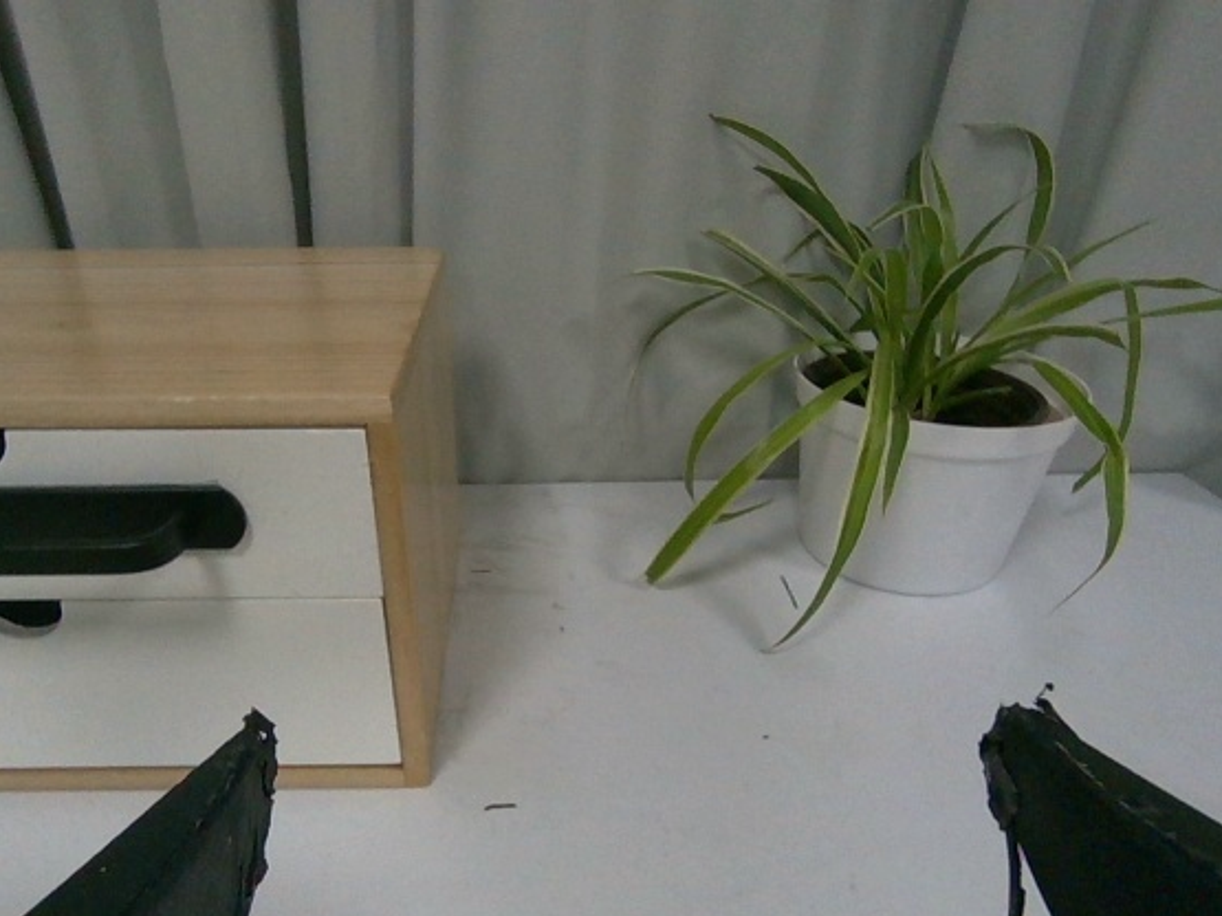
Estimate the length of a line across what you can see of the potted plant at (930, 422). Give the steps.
Real span ≈ 27.9 cm
Opposite edges: (924, 592), (940, 169)
Span in the image = √((940 − 924)² + (592 − 169)²) = 423 px
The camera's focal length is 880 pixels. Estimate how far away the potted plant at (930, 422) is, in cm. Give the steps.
Distance = focal length × real span ÷ span in the image = 880 × 27.9 ÷ 423 = 58.0 cm
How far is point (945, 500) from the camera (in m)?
0.531
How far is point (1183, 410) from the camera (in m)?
0.685
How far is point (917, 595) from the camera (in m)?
0.582
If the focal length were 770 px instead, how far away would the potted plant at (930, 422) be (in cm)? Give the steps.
Distance = focal length × real span ÷ span in the image = 770 × 27.9 ÷ 423 = 50.8 cm
